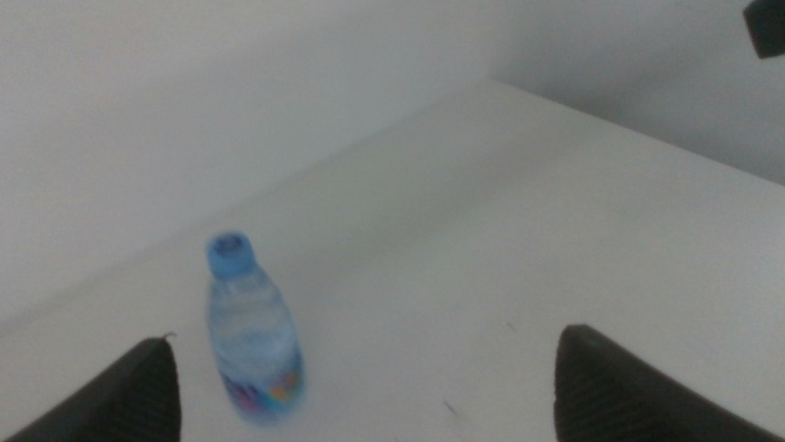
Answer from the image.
required lateral move for the bottle located at (255, 340) ... Left.
approach-axis distance from the jaw tips to the bottle located at (255, 340) ... 278 mm.
